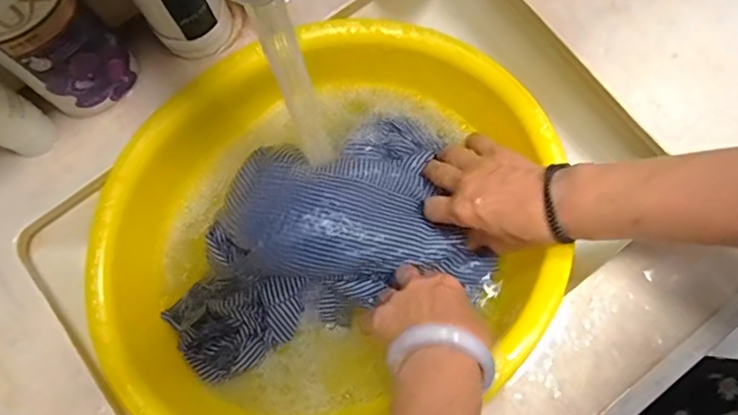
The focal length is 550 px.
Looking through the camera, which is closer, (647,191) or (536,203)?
(647,191)

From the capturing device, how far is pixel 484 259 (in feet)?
1.590

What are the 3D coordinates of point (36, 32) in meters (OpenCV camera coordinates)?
(-0.215, -0.113, 0.358)

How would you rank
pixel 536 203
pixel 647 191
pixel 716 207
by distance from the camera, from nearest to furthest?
pixel 716 207
pixel 647 191
pixel 536 203

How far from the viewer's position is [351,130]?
0.513 meters

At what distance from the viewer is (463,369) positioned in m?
0.348

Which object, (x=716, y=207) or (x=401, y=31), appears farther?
(x=401, y=31)

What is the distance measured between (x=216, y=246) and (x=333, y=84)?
176mm

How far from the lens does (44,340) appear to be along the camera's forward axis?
417 millimetres

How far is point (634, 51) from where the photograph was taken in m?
0.458

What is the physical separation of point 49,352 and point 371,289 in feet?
0.842

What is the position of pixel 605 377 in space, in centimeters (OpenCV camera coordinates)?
(17.1, 12.4, 40.2)

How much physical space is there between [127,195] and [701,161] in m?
0.414

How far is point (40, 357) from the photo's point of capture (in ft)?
1.358

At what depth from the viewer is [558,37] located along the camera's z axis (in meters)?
0.466

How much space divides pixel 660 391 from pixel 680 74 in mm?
250

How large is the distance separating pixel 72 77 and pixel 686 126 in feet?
1.548

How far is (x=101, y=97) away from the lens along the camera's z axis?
0.443 meters

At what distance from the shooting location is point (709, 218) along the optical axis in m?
0.323

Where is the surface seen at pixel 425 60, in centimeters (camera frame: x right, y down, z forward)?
(4.9, -12.8, 48.0)

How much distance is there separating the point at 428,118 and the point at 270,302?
22.3cm

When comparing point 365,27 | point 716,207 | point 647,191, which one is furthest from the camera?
point 365,27

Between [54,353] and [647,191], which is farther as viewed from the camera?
[54,353]
